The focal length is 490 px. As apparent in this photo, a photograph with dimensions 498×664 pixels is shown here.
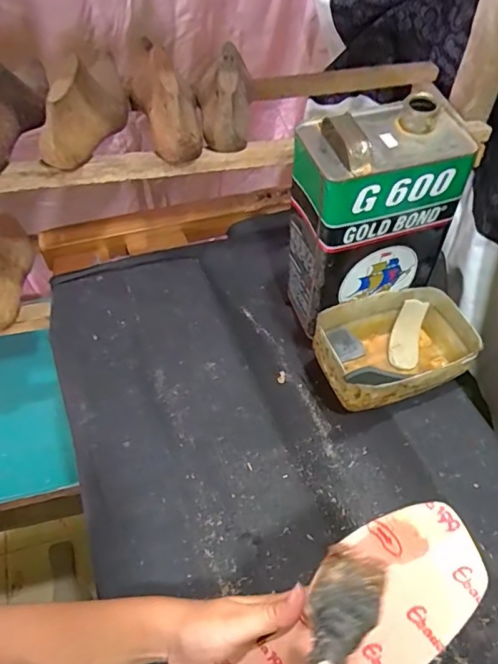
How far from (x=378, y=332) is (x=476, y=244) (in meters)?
0.27

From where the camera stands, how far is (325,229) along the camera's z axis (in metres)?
0.52

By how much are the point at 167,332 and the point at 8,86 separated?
0.31m

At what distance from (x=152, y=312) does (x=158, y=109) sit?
0.24 metres

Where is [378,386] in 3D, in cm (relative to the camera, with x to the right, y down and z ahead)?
(14.0, 5.9, 51.9)

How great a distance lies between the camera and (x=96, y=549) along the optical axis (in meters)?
0.46

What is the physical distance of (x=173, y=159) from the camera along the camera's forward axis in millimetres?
589

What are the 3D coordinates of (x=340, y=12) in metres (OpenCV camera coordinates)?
(0.153, -0.515, 0.875)

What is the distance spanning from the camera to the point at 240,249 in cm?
76.3

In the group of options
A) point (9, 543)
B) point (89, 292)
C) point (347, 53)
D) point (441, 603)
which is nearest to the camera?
point (441, 603)

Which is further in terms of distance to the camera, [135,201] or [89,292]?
[135,201]

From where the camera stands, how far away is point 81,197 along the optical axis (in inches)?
38.07

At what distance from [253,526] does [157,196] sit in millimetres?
719

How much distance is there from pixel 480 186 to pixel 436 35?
0.788ft

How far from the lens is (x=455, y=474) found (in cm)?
51.7

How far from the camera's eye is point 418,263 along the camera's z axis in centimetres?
60.3

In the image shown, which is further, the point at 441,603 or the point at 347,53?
the point at 347,53

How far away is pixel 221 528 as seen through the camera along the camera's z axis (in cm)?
48.4

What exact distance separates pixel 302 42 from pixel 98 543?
94.6 centimetres

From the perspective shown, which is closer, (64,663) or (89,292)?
(64,663)

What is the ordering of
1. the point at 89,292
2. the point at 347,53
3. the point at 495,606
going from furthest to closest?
1. the point at 347,53
2. the point at 89,292
3. the point at 495,606

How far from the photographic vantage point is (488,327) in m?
0.85

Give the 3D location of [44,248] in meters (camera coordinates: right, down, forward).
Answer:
(-0.297, -0.116, 0.757)
